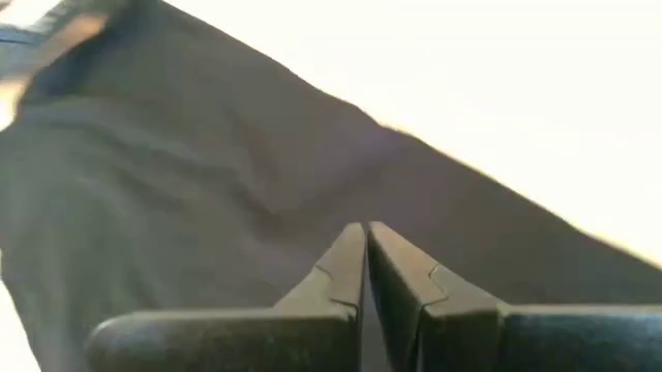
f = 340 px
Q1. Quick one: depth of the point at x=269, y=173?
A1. 9.7 inches.

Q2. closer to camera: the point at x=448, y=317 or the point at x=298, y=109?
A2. The point at x=448, y=317.

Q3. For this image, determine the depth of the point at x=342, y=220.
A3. 8.5 inches.

